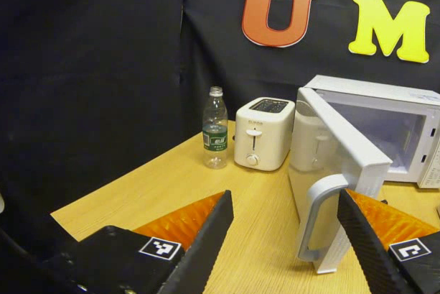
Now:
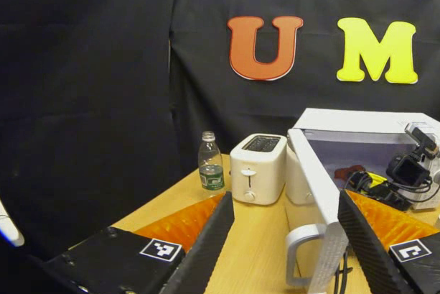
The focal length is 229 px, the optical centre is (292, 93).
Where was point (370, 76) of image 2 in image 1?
[381, 51]
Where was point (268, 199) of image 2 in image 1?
[272, 164]
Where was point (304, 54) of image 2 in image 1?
[317, 24]
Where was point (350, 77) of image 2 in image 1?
[362, 50]
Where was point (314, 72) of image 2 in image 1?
[326, 42]
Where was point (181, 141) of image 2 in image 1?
[186, 104]
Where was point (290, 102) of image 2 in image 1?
[299, 70]
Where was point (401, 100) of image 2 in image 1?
[411, 78]
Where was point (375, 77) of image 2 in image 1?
[387, 53]
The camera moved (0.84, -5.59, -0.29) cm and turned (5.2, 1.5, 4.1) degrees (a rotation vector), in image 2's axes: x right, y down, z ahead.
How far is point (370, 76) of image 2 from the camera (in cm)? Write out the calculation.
Match in image 1: (381, 51)
Lens distortion: too large to triangulate
Depth by eye ≈ 86.2 cm
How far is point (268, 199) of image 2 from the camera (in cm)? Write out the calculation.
Match in image 1: (272, 164)
Lens distortion: too large to triangulate
Depth by eye ≈ 51.2 cm
